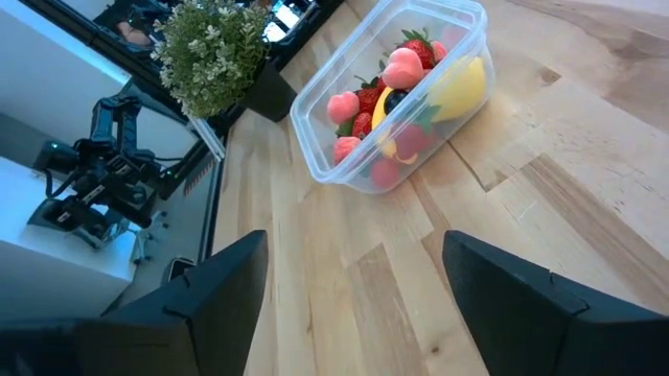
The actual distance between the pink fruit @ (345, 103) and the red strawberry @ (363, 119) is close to 1in.
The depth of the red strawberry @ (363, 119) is 13in.
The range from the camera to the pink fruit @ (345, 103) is 14in.
